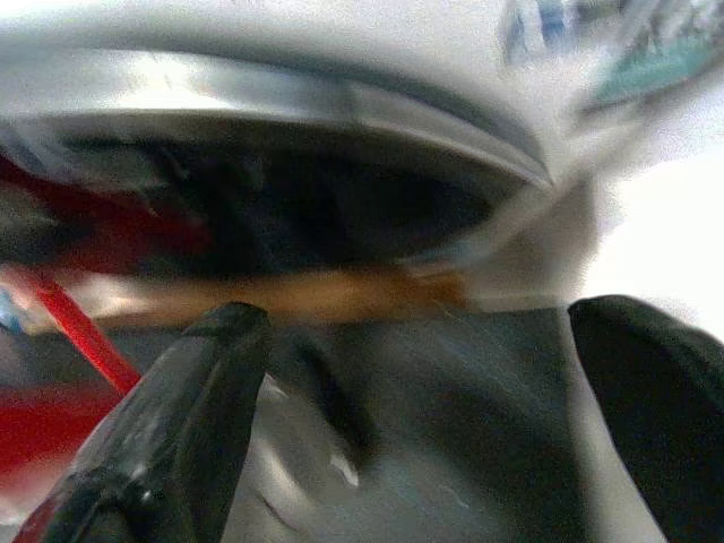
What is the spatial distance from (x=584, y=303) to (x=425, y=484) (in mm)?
575

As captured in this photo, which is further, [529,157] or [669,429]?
[529,157]

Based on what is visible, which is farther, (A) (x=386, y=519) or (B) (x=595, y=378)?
(A) (x=386, y=519)

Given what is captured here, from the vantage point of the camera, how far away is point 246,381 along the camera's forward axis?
0.269 ft

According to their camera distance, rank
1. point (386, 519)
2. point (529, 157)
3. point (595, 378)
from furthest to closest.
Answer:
point (386, 519) → point (529, 157) → point (595, 378)

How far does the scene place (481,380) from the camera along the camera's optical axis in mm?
617

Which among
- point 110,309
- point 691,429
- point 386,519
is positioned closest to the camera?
point 691,429

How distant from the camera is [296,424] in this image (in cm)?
32.2

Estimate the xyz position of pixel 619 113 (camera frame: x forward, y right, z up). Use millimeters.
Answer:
(216, 122, 72)

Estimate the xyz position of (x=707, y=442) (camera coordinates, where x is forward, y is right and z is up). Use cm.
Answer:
(6.6, 5.0, -2.6)

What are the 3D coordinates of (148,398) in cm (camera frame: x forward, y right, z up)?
(6.2, -2.9, -1.8)

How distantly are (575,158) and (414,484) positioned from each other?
19.22 inches

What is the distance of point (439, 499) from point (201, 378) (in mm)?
613

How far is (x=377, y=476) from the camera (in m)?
0.60

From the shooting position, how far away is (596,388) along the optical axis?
0.09 meters

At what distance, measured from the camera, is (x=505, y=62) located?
170 mm

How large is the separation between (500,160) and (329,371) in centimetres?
50.6

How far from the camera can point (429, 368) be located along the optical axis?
62.8 cm

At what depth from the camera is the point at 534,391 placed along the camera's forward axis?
606 millimetres

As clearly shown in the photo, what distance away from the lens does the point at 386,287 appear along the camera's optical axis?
75.7 cm

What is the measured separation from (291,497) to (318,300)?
0.51m

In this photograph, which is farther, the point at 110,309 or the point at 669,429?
the point at 110,309

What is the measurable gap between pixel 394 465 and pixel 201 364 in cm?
59.3
